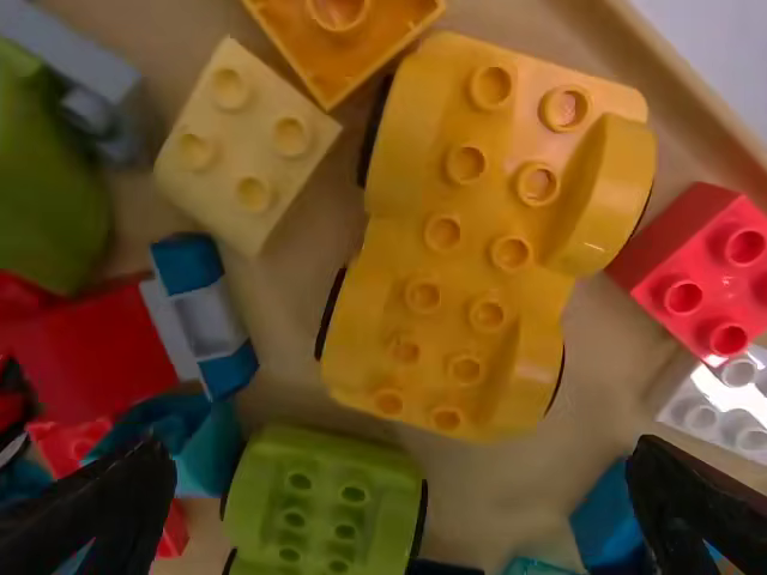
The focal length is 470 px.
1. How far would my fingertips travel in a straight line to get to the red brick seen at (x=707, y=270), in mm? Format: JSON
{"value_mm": 83}
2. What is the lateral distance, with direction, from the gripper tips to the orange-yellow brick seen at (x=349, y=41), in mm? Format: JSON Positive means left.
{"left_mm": 10}
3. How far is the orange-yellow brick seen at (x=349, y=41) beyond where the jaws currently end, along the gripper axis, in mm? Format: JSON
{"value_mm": 39}
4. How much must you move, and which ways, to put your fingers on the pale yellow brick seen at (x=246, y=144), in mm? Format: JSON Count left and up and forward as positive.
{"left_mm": 34, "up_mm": 56, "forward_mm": 42}
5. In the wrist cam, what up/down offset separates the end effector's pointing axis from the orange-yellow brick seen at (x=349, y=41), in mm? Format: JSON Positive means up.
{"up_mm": 77}
